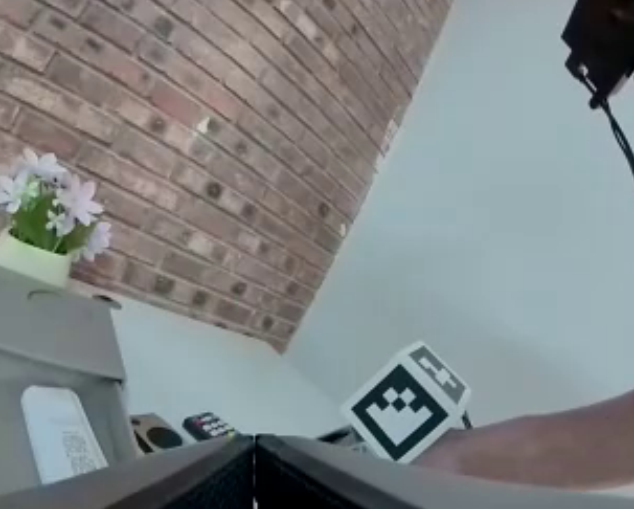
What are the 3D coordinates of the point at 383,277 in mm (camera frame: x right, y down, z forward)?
(184, 61, 872)

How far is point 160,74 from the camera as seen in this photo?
0.524 metres

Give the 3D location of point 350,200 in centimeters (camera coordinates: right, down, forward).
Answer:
(10.1, -16.2, 95.4)

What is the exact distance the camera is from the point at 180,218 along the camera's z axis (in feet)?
2.065

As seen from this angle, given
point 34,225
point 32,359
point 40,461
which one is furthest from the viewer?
point 34,225

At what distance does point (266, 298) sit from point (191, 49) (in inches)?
24.52

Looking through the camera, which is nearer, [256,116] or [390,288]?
[256,116]

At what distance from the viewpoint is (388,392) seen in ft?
0.722

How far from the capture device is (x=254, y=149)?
0.704 metres

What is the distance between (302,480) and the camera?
0.255 feet

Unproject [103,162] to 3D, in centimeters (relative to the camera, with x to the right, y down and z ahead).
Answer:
(-38.8, -18.2, 49.6)

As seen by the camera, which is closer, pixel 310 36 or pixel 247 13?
pixel 247 13

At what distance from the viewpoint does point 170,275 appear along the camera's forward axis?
0.642m

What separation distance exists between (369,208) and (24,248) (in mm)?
870

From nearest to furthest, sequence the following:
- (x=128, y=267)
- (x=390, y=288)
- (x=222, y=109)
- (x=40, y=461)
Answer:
(x=40, y=461)
(x=128, y=267)
(x=222, y=109)
(x=390, y=288)

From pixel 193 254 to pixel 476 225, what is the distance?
691 mm

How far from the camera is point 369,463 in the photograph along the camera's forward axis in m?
0.083

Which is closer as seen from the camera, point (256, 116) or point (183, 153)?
point (183, 153)

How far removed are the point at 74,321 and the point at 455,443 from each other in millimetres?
380

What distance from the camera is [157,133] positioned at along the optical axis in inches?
21.75

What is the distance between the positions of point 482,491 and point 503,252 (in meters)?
0.777

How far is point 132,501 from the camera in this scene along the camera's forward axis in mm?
52

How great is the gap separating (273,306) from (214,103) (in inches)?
21.17
